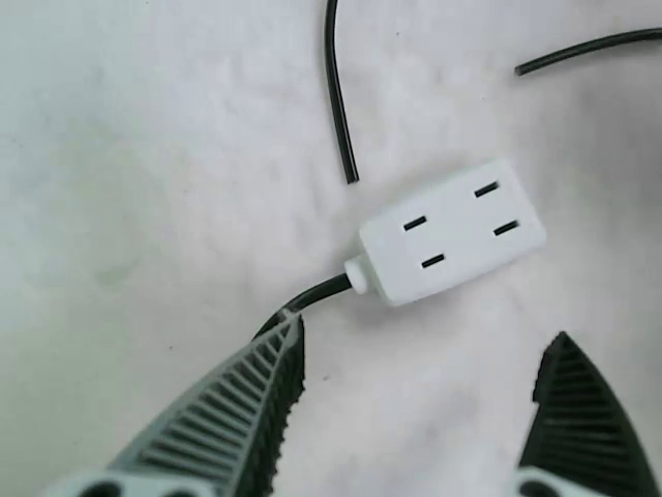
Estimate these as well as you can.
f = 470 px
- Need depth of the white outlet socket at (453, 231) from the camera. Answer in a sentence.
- The white outlet socket at (453, 231) lies at roughly 13.1cm from the camera.
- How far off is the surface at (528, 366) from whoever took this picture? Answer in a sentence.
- The distance from the camera to the surface at (528, 366) is 14.2cm.
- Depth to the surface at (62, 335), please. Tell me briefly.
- The surface at (62, 335) lies at roughly 17.0cm from the camera.
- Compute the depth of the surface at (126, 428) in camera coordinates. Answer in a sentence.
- From where the picture was taken, the surface at (126, 428) is about 16.4cm away.
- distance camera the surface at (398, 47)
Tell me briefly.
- The surface at (398, 47) is at a depth of 15.3cm.
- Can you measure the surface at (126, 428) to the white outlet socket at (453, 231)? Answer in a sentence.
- Taking depth into account, the surface at (126, 428) and the white outlet socket at (453, 231) are 12.9cm apart.
